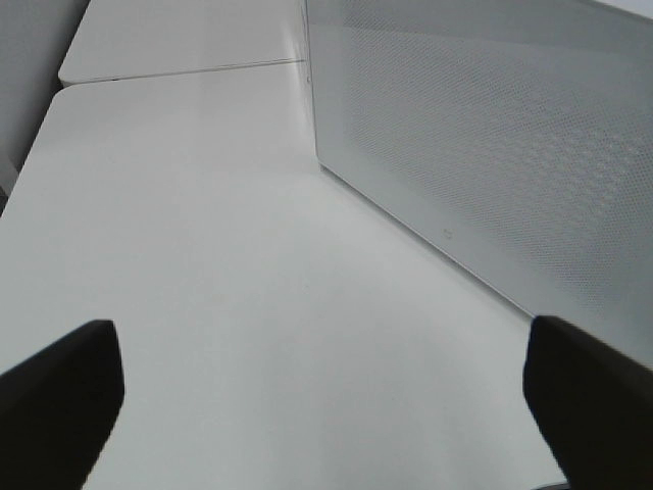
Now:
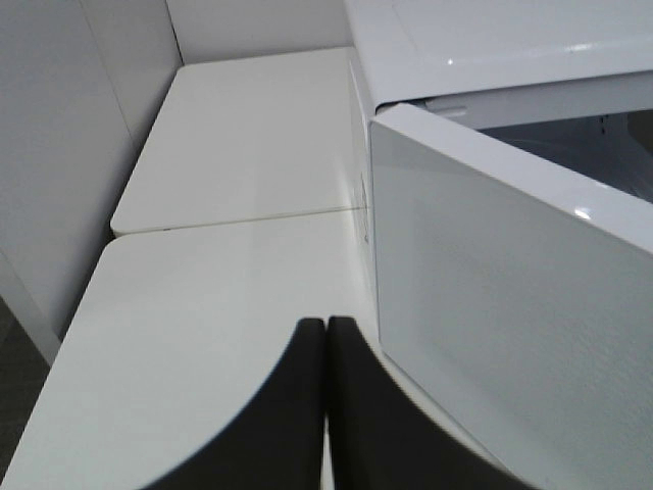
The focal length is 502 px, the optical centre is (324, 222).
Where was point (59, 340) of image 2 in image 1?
[17, 171]
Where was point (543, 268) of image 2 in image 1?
[436, 17]
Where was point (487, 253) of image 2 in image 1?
[395, 20]
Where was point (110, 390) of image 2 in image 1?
[69, 206]
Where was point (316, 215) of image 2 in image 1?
[262, 66]
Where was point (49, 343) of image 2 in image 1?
[8, 174]
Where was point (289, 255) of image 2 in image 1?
[235, 99]
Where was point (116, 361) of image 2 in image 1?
[73, 185]
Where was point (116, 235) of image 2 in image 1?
[65, 85]
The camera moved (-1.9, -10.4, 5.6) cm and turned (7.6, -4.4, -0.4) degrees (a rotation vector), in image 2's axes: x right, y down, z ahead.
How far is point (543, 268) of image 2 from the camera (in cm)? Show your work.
In image 1: (436, 17)
Lens distortion: small
With the camera's turn undone = (436, 17) rotated by (-7.6, 4.4, 0.4) degrees = (473, 89)
Shift in y = 89 − 268 = -179 px
Pixels from centre = 89 − 222 = -133 px
Depth = (focal length × move down − pixels from centre × move ahead) ÷ shift = (502 × (-10.4) − (-133) × 5.6) ÷ (-179) = (-5220.8 − (-744.8)) ÷ (-179) = -4476 ÷ (-179) = 25.0 cm
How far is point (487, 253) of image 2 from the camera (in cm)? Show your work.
In image 1: (395, 20)
Lens distortion: small
With the camera's turn undone = (395, 20) rotated by (-7.6, 4.4, 0.4) degrees = (432, 92)
Shift in y = 92 − 253 = -161 px
Pixels from centre = 92 − 222 = -130 px
Depth = (focal length × move down − pixels from centre × move ahead) ÷ shift = (502 × (-10.4) − (-130) × 5.6) ÷ (-161) = (-5220.8 − (-728)) ÷ (-161) = -4492.8 ÷ (-161) = 27.9 cm
